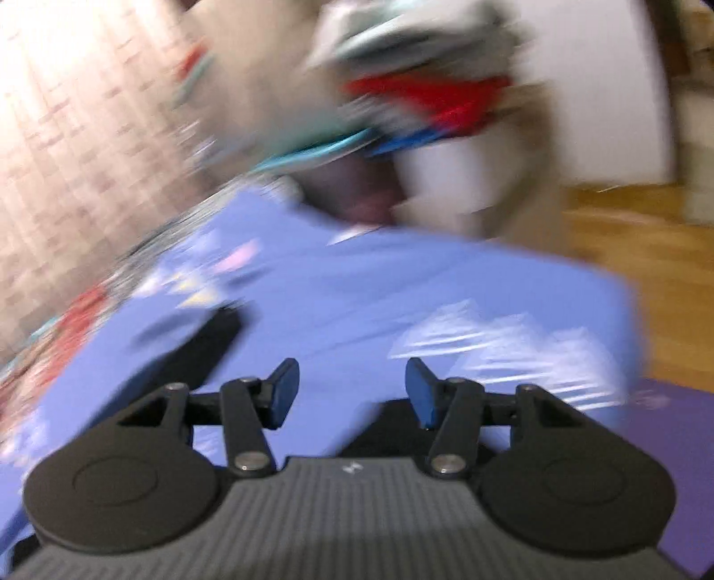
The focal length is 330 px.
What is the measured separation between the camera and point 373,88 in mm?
385

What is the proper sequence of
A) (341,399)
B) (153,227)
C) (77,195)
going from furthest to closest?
(153,227), (77,195), (341,399)

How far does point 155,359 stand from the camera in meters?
0.506

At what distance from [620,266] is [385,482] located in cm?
122.5

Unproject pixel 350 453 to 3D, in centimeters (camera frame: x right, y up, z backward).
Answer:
(0.0, -10.6, -19.3)

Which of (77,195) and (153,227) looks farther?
(153,227)

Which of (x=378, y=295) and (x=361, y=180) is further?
(x=361, y=180)

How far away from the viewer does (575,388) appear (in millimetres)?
196

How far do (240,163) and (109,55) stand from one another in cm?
88.4

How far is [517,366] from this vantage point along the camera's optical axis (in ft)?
0.769

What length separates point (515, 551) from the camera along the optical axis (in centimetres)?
3.3

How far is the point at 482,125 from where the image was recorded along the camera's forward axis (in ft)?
1.143

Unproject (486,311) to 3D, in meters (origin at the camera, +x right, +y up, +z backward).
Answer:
(0.125, -0.023, -0.291)

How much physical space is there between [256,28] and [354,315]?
0.496 meters

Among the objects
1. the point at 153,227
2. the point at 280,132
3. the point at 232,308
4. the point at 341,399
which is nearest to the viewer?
the point at 341,399

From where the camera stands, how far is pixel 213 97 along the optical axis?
0.839 meters

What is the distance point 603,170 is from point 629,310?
4.021ft

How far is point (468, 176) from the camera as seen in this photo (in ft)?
1.281

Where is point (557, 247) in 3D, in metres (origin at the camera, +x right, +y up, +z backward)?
(0.406, 0.076, -0.562)

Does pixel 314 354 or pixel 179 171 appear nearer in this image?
pixel 314 354

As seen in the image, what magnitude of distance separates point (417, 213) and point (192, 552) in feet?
1.719

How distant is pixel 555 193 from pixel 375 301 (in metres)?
0.421

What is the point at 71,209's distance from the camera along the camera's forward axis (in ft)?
3.038
